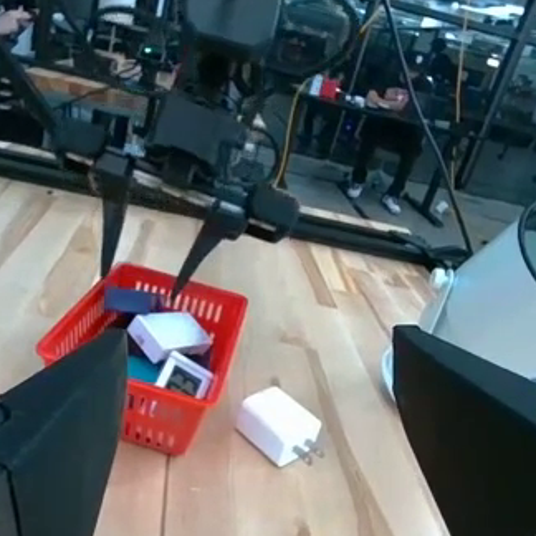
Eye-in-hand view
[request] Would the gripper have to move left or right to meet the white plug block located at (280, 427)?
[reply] Right.
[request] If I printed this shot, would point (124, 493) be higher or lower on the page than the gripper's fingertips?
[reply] In the shot, point (124, 493) appears lower than the gripper's fingertips.
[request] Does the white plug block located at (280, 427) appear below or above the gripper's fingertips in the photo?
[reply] In the photo, the white plug block located at (280, 427) is below the gripper's fingertips.
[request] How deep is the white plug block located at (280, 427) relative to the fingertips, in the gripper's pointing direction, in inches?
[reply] 7.7 in or so.
